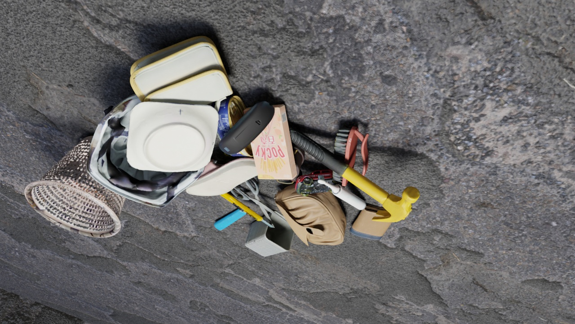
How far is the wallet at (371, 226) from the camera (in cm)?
106.2
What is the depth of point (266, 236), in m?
1.118
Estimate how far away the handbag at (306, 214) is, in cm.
103.5
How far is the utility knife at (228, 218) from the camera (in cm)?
119.7
